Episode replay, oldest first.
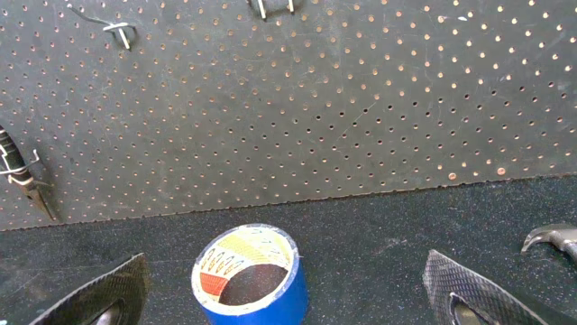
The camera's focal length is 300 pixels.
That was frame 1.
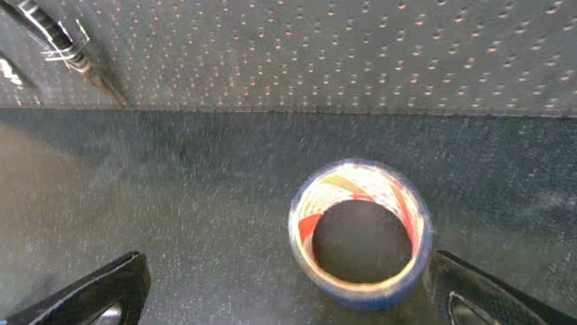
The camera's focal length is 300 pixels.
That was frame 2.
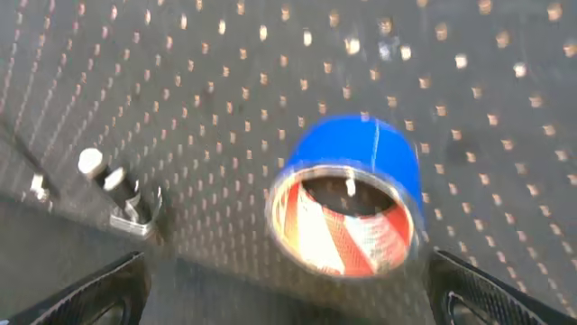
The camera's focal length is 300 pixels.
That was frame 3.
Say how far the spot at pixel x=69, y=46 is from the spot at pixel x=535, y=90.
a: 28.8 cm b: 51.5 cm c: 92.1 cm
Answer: a
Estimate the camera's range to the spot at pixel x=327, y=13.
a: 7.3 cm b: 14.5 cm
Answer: b
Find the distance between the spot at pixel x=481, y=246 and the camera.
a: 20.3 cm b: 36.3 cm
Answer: a
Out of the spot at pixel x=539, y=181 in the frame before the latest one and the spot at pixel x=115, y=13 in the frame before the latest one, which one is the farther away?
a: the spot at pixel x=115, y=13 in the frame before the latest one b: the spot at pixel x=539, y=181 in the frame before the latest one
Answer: a
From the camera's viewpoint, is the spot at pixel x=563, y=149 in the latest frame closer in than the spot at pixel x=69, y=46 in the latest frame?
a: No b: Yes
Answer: b
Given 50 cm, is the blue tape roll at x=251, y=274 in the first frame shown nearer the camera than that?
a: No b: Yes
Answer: b
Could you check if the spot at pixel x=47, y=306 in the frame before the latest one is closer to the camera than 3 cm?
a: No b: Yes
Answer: a
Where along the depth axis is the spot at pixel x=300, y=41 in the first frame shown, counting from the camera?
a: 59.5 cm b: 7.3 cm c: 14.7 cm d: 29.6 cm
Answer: d
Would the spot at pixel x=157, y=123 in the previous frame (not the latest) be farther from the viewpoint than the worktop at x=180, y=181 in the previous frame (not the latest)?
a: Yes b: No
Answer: a
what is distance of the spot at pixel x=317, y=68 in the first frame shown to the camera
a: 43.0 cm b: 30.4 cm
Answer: b
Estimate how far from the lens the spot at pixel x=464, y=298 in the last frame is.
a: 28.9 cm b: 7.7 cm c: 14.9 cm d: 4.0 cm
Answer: b
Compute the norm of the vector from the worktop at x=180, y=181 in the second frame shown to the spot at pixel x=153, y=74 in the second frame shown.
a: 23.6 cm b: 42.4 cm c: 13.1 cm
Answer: c
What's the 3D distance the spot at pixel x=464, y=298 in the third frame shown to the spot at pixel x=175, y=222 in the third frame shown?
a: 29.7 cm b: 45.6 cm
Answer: a
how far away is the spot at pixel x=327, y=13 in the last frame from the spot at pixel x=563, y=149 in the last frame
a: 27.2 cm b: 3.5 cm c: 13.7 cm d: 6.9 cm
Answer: c
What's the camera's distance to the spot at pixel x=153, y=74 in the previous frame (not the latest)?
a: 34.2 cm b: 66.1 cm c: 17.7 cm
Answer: a
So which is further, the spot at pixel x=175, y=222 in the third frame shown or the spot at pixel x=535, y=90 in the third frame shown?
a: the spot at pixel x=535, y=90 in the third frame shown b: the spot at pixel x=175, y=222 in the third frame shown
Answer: b
